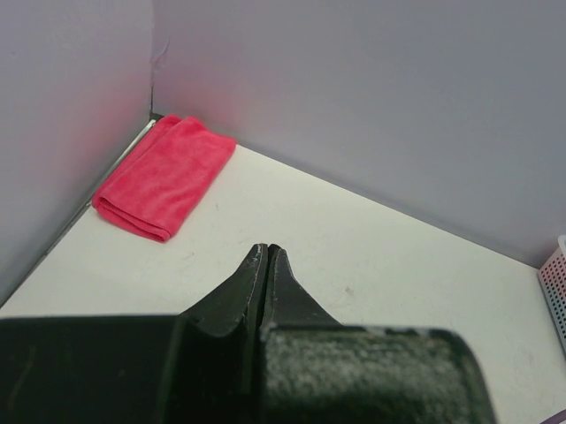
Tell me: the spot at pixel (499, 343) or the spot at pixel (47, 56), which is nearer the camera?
the spot at pixel (47, 56)
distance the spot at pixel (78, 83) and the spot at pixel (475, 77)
approximately 614 millimeters
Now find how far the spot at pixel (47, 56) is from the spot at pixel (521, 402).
approximately 889 millimeters
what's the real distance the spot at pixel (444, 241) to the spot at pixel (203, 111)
approximately 613 millimeters
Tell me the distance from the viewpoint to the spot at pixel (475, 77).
approximately 567 millimeters
